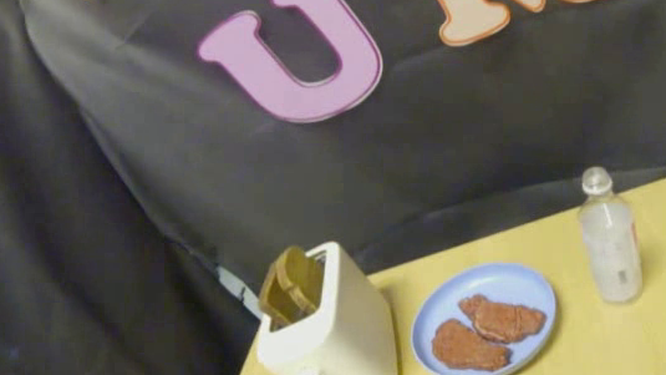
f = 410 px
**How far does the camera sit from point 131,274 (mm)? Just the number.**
759

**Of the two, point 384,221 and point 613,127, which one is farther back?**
point 384,221

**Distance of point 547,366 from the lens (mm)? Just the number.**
380

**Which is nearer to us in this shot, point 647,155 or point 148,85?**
point 647,155

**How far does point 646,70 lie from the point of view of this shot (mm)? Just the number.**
534

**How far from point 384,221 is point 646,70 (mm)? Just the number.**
651

